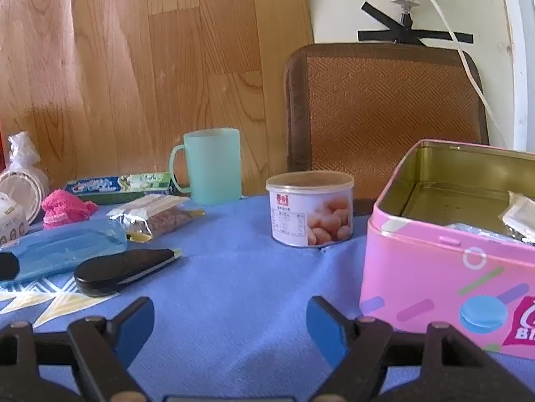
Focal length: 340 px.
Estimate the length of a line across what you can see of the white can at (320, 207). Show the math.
True size ≈ 7.6 cm
Opposite edges: (270, 210), (352, 206)
Size in the image = √((352 − 270)² + (210 − 206)²) = 82 px
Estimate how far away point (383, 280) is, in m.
0.179
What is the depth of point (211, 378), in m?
0.163
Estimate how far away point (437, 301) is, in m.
0.158
